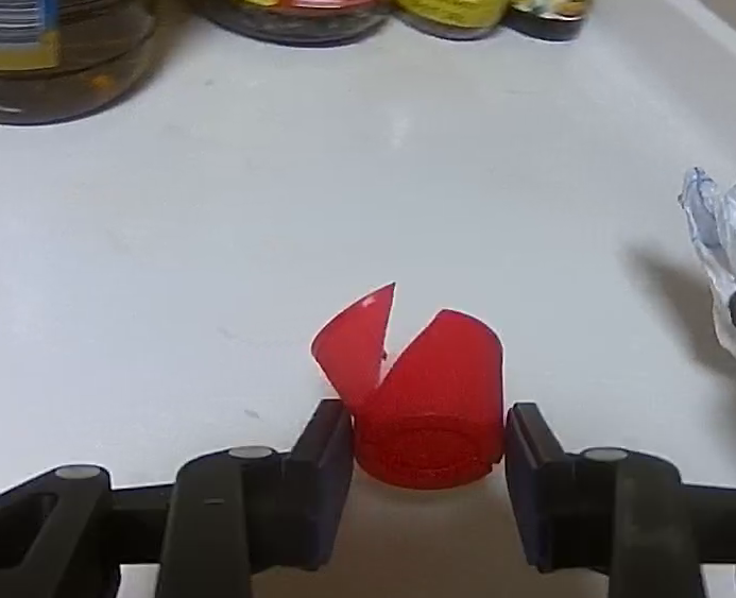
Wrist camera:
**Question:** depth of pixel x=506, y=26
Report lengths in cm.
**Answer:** ~44.8 cm

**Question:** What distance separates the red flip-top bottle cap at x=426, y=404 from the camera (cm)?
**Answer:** ~15.4 cm

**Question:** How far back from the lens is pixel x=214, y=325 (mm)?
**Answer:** ~250 mm

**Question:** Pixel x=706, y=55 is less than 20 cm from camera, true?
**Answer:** No

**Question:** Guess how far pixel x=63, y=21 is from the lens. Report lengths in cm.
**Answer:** ~26.5 cm

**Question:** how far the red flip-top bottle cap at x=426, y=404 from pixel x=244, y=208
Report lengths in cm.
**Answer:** ~15.7 cm

